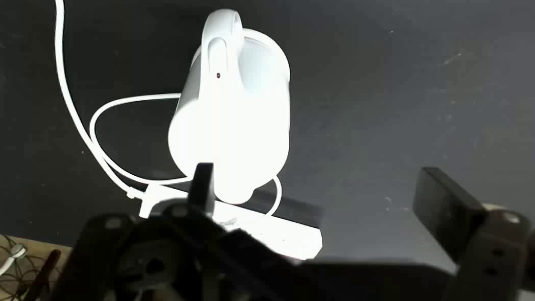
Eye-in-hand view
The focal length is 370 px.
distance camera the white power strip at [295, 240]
0.686 m
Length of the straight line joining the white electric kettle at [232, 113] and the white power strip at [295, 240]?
0.419 m
